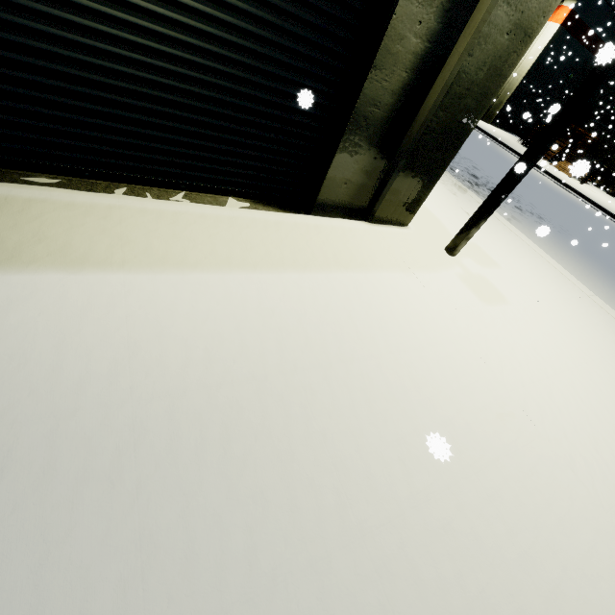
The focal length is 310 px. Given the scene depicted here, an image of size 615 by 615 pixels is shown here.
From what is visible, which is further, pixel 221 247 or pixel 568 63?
pixel 568 63

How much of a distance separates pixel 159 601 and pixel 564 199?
22173mm

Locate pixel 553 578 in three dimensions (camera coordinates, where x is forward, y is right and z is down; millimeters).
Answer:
(2285, 1832, 2010)

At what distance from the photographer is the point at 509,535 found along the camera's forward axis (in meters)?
2.38

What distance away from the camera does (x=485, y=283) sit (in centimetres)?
529

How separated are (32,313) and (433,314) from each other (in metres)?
4.10

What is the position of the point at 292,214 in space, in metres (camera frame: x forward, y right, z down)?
(4.50, -0.22, -1.36)

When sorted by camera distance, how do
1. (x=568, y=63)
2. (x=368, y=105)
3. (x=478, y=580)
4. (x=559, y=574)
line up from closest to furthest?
(x=478, y=580)
(x=559, y=574)
(x=368, y=105)
(x=568, y=63)

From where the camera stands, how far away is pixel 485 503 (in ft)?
8.22

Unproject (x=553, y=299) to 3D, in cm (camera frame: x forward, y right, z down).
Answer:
(592, 474, -16)

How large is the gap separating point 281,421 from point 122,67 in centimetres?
367

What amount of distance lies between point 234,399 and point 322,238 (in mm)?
2718

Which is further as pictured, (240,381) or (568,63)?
(568,63)

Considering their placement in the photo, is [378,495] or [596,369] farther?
[596,369]

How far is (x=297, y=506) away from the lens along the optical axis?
201 cm

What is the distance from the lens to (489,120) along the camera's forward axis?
95.7 ft

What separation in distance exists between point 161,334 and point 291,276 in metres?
1.57

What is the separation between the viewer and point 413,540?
211cm

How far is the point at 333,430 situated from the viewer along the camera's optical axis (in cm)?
244

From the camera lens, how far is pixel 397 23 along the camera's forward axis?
331 centimetres

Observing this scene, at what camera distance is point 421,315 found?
394cm

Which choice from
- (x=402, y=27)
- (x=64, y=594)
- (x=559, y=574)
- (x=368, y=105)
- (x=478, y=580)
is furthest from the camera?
(x=368, y=105)

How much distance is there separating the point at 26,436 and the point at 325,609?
195cm
